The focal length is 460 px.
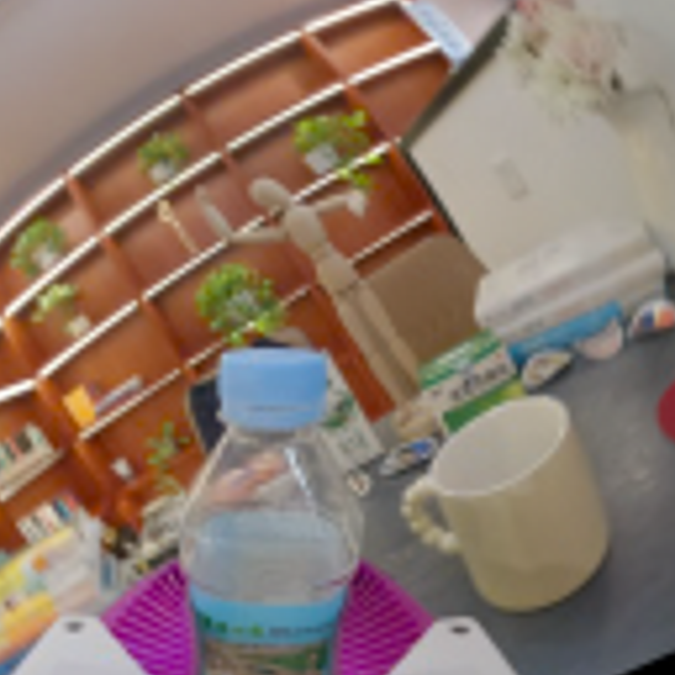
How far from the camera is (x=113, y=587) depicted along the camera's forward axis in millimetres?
447

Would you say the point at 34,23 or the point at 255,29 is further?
the point at 255,29

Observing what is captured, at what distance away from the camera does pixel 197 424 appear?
3.621 feet

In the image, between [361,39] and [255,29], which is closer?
[255,29]

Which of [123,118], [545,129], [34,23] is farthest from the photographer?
[123,118]

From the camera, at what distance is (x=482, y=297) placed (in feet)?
1.761

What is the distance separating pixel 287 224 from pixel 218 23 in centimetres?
230.3

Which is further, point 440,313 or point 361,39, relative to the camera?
point 361,39

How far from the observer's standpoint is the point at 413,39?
246.5 centimetres

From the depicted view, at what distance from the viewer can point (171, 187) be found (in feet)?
7.559

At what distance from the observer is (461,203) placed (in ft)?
4.142

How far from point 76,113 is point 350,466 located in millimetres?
2505

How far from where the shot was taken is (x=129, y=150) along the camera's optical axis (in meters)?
2.378

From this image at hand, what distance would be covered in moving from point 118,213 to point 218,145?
0.716 meters

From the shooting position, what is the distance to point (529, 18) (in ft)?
1.368

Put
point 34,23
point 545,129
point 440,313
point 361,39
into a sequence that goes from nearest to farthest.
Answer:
point 545,129, point 440,313, point 34,23, point 361,39

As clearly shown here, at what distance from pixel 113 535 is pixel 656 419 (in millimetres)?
2926

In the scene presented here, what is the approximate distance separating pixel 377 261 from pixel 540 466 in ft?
7.990

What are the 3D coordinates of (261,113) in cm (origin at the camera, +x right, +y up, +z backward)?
(-40.1, 131.5, -243.9)

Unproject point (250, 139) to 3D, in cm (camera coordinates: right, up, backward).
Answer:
(-44.6, 110.1, -235.4)

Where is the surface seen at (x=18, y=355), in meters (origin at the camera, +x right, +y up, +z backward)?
(-1.872, -0.085, -2.256)

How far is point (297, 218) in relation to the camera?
1.533 feet

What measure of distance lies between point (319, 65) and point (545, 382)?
2617 millimetres
